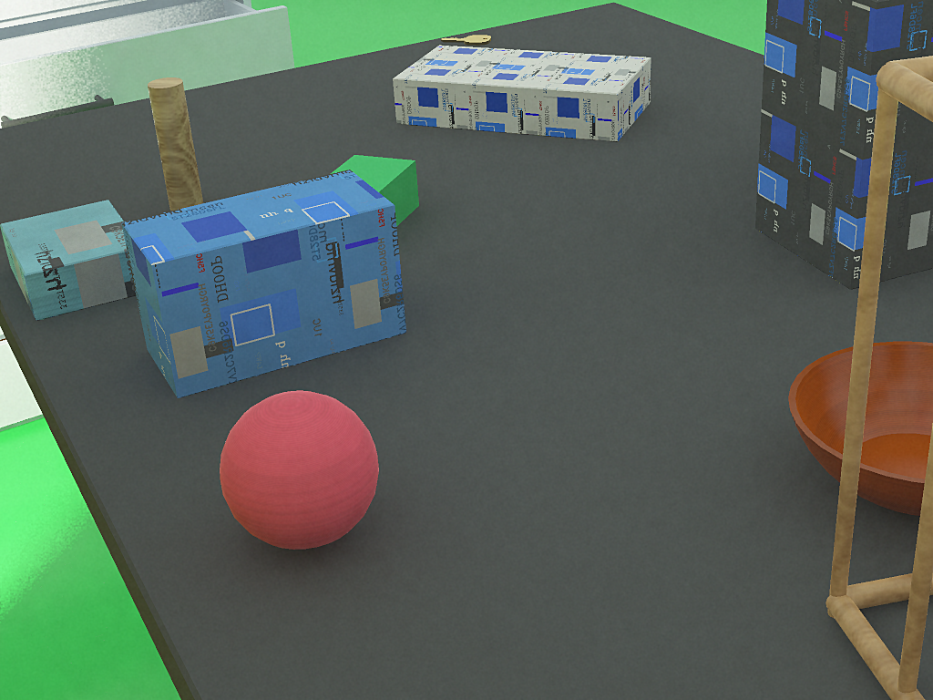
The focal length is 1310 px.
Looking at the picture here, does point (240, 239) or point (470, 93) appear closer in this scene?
point (240, 239)

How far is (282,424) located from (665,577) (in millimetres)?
167

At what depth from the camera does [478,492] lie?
588mm

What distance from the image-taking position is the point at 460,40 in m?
1.218

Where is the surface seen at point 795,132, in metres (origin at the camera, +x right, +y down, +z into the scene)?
(0.190, -0.125, 0.752)

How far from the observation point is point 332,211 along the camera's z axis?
682 mm

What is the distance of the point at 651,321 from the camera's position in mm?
720

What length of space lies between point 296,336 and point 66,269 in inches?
6.39

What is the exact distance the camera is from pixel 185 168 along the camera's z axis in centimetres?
88.3

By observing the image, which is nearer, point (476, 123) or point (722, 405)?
point (722, 405)

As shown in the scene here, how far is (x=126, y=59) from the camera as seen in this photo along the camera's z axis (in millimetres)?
1643

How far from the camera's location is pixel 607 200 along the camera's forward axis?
2.862 ft

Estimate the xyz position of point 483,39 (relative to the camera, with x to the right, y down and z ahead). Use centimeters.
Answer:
(1.6, -28.8, 121.3)

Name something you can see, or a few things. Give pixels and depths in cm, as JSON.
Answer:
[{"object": "ball", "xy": [299, 469], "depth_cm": 52.0}, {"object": "box", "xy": [69, 259], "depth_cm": 76.5}]

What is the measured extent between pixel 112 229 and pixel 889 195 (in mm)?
457

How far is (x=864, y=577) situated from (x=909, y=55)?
0.986 ft

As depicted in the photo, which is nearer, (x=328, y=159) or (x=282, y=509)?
(x=282, y=509)

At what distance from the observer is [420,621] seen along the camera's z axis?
51.5cm
